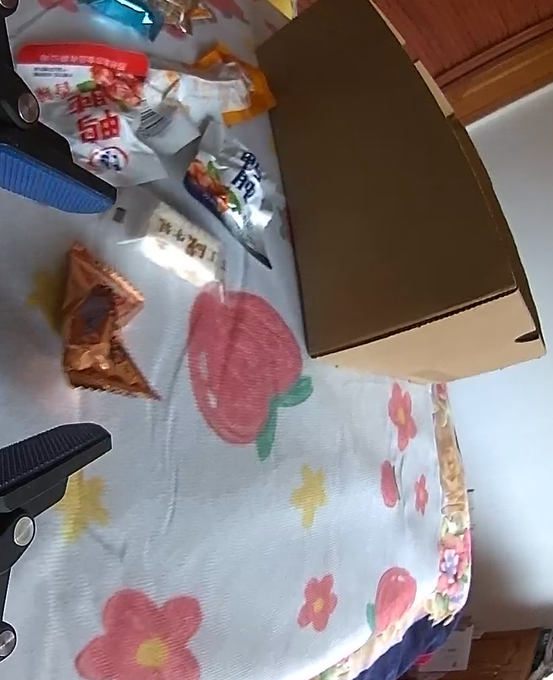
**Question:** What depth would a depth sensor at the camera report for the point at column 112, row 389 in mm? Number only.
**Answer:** 116

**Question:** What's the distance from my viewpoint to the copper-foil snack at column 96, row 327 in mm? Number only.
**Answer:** 115

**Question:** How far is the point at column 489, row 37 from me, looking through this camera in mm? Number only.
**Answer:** 826

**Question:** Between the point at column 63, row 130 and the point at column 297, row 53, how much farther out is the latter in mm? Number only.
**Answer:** 143

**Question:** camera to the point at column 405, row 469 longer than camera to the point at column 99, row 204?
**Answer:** yes

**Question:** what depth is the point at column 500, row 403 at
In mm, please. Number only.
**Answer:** 1702

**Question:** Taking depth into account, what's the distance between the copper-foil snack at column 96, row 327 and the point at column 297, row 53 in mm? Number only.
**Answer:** 296

